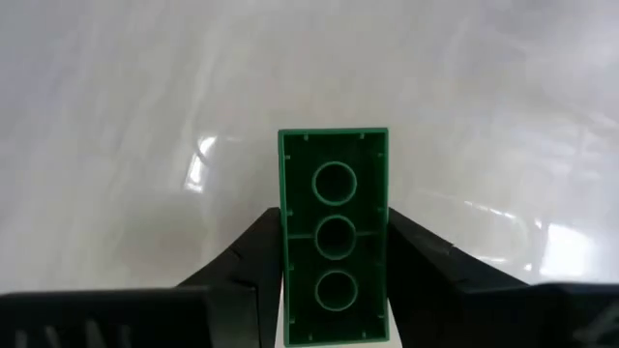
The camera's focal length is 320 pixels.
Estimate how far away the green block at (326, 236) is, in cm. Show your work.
Actual size ≈ 3.0 cm
Endpoints: (284, 237), (385, 236)
Apparent size = sqrt((385 - 284)^2 + (237 - 236)^2) = 101 px
Depth = focal length * actual size / apparent size = 320 * 3.0 / 101 = 9.5 cm
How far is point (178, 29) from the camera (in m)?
0.129
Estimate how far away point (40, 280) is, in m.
0.121
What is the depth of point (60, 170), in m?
0.121
